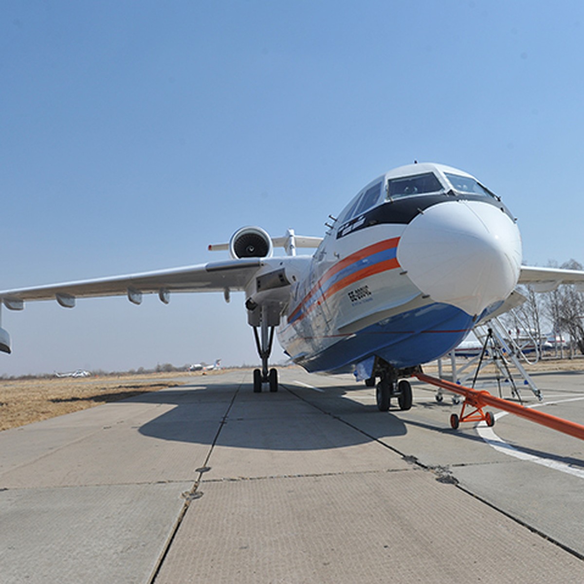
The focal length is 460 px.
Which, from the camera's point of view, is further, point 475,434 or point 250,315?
point 250,315

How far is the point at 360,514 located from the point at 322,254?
5.48m

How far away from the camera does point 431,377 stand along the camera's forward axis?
23.6 feet

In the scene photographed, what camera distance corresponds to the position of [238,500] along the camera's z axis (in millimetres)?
3125

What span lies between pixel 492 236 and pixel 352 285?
6.98 feet

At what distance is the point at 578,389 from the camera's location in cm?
1079

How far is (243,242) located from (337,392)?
5.46m

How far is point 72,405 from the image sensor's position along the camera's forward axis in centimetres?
1155

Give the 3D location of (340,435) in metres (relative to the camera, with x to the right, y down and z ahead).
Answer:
(0.59, 1.76, 5.58)

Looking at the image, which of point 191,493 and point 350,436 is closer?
point 191,493

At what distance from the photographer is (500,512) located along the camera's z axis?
2693 millimetres

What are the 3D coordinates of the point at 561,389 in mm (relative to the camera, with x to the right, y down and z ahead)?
(6414, 2319, 10820)

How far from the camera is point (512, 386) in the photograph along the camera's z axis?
26.5 feet

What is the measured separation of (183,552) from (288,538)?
0.55 metres

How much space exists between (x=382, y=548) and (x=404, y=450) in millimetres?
2372

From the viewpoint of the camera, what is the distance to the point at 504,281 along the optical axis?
16.2 ft

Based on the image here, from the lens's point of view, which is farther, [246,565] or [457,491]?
[457,491]

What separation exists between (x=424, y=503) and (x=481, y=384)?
5.18 m

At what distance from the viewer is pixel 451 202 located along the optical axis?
5285mm

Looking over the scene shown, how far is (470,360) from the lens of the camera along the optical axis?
988 centimetres

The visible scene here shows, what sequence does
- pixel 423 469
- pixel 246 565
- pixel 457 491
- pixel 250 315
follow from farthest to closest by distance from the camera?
pixel 250 315 > pixel 423 469 > pixel 457 491 > pixel 246 565

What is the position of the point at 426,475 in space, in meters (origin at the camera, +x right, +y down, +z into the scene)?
(1.05, 1.43, 3.55)

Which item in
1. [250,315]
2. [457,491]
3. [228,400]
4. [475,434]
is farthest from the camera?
[250,315]
